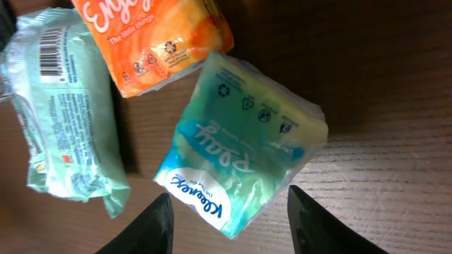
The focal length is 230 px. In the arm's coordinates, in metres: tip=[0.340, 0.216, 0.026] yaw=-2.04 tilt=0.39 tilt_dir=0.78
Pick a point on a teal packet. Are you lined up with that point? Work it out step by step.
Teal packet: at (55, 77)
Where the gripper would land: (223, 210)
Offset right in the picture: about -0.092 m
Offset up in the picture: about 0.050 m
Picture right, in the arm's axes = (cos(yaw), sin(yaw)) = (cos(-2.04), sin(-2.04)) = (-0.452, -0.892)
Picture up, in the arm's axes = (-sin(yaw), cos(yaw)) = (0.892, -0.452)
Move = offset right * picture right + offset up * picture up = -0.092 * (-0.452, -0.892) + 0.050 * (0.892, -0.452) = (0.086, 0.059) m
New position = tip + move = (0.340, 0.216) + (0.086, 0.059) = (0.426, 0.275) m
Distance to move = sqrt(0.086^2 + 0.059^2) = 0.104 m
Lined up (within 0.02 m)? 0.104 >= 0.02, so no
